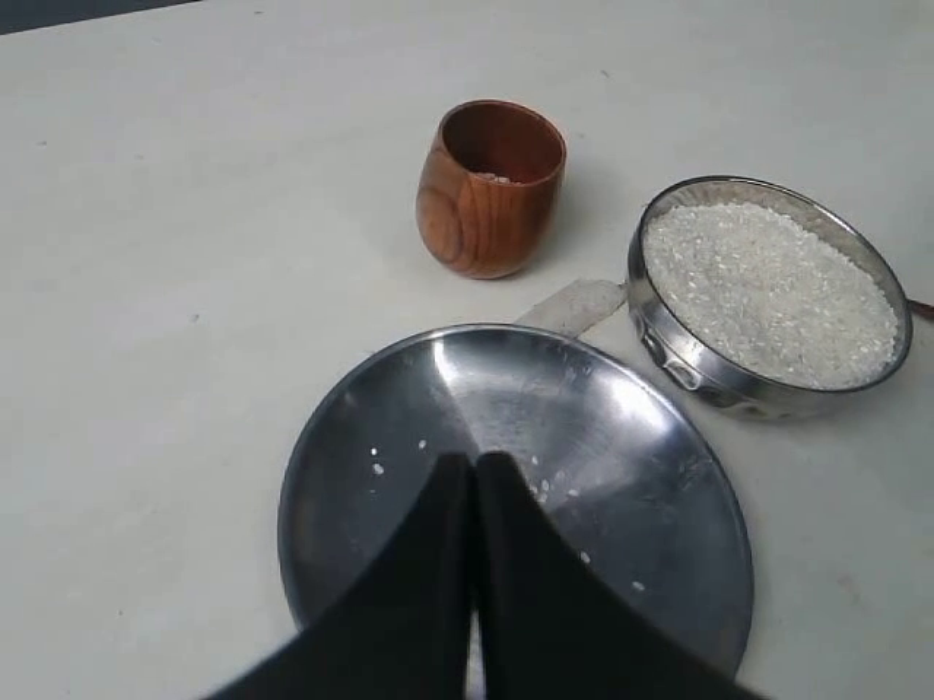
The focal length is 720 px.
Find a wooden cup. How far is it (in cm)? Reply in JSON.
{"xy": [482, 219], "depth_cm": 35.3}
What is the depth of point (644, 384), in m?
0.359
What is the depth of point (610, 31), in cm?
59.8
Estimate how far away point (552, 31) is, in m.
0.582
